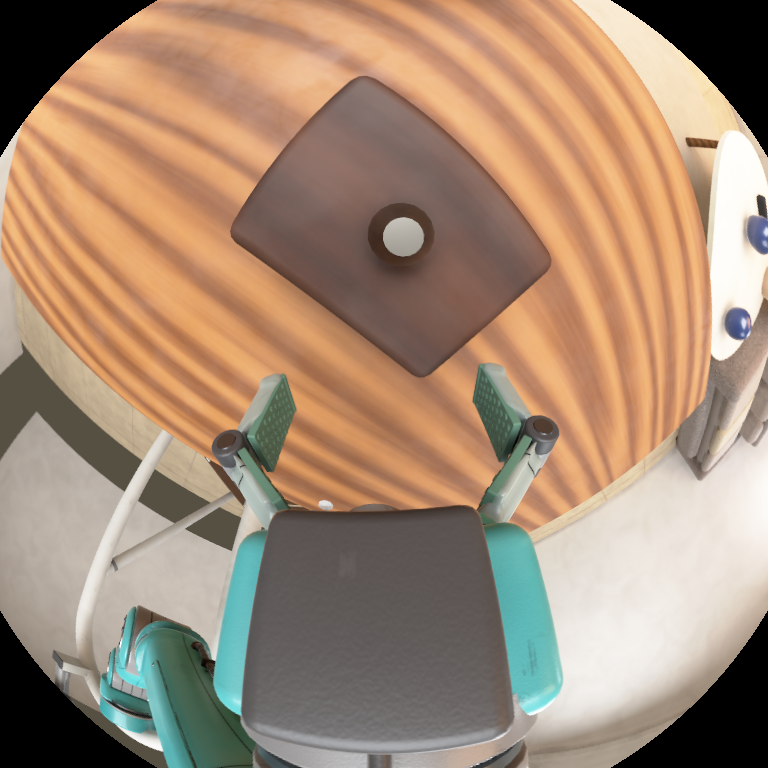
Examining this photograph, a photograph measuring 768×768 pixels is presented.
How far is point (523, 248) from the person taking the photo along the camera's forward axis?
0.10m

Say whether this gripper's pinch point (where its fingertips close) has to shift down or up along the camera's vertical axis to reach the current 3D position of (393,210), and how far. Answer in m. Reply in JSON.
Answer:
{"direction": "up", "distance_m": 0.059}

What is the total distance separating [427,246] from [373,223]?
20mm

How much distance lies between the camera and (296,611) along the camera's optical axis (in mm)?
23

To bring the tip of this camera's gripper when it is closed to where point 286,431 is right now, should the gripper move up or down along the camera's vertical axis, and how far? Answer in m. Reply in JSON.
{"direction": "down", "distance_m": 0.022}

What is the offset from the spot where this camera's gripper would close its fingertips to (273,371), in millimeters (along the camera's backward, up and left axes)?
(-92, 13, 99)

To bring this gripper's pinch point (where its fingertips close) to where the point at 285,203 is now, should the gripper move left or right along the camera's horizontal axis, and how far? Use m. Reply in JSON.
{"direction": "left", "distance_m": 0.040}

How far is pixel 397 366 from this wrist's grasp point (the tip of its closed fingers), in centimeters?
9.3

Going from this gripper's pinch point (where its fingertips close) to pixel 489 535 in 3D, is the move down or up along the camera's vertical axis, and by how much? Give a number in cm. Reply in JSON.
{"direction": "down", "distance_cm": 3.1}

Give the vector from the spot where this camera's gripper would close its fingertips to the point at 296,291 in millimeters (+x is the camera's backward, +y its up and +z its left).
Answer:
(-50, 71, 65)

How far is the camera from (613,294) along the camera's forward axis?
0.18 m

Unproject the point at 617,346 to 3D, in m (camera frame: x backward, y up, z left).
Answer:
(-0.212, 0.041, -0.253)

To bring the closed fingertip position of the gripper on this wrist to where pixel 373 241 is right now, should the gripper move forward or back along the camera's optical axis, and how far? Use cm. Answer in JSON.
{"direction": "back", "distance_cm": 5.3}

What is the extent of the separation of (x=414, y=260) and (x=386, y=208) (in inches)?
0.84

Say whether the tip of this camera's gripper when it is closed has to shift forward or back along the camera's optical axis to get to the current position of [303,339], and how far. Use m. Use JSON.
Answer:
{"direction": "forward", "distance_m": 0.074}

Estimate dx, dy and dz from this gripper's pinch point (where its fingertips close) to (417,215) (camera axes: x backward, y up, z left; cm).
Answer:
(6.0, 5.7, -1.2)

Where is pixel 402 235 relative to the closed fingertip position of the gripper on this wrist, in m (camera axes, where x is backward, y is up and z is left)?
(0.060, 0.049, -0.007)

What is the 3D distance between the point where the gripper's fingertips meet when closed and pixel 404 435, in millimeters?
152

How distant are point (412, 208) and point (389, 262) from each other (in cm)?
2.1

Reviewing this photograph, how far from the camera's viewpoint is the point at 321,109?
66mm
